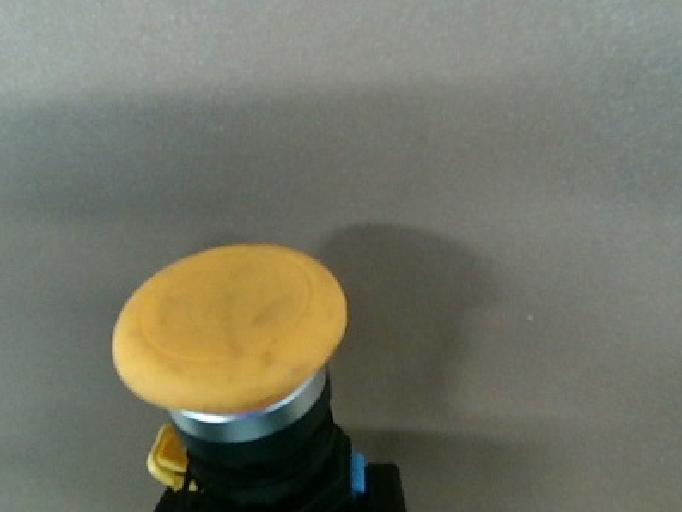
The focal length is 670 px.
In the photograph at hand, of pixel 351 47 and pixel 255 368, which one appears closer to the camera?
pixel 255 368

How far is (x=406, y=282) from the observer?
0.523 ft

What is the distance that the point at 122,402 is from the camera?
0.626 feet

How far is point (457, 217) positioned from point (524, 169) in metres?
0.018

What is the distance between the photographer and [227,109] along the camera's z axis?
0.157 m

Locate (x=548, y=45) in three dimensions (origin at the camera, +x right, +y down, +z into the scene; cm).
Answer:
(4.3, -4.4, 13.8)

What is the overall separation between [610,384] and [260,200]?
0.307 feet

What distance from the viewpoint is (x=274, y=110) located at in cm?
15.5

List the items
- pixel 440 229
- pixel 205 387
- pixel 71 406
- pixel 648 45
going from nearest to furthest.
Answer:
pixel 205 387
pixel 648 45
pixel 440 229
pixel 71 406

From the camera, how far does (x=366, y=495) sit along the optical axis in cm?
14.2

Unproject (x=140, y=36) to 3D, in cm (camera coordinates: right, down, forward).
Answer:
(-4.8, -5.2, 15.7)

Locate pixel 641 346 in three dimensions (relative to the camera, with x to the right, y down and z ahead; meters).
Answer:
(0.068, 0.020, 0.152)

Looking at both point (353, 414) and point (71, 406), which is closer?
point (353, 414)

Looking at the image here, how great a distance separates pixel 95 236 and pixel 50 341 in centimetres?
3.8

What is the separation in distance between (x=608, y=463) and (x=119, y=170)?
14.2 cm

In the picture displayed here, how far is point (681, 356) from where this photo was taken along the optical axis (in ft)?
0.493

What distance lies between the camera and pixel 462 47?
141 millimetres

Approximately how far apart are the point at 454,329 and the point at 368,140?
0.049 metres

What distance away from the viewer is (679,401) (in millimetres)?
153

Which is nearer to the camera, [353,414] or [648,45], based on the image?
[648,45]

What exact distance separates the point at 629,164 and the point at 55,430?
17.5 cm

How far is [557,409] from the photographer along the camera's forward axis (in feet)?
0.527

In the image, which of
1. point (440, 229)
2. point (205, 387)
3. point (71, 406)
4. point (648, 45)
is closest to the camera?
point (205, 387)
